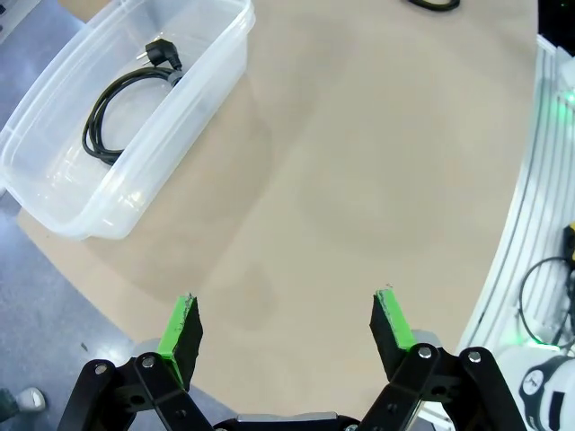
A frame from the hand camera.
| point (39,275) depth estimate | 48.6 inches |
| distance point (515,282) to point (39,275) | 69.9 inches |
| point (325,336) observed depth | 12.9 inches |
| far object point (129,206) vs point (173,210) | Point (173,210) |
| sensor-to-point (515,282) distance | 18.8 inches |
